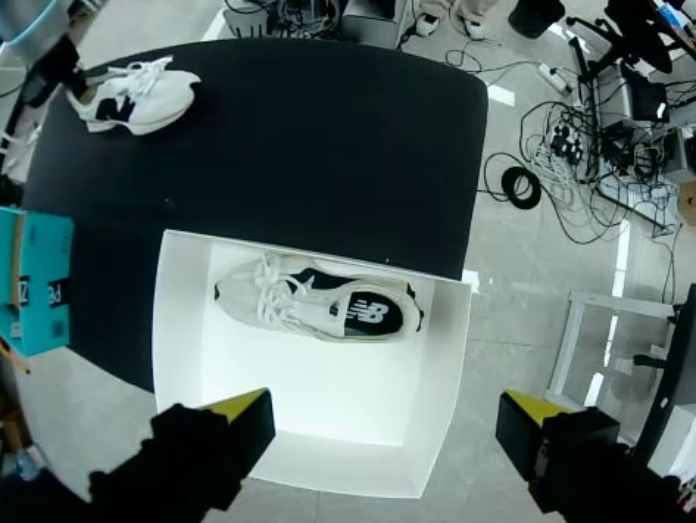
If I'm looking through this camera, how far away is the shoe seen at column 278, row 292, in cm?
The depth is 38 centimeters.
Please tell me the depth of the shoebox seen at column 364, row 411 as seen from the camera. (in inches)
That's 19 inches.
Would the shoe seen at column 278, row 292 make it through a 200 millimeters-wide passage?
yes
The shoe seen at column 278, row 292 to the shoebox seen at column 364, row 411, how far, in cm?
Around 24 centimeters, point to point.
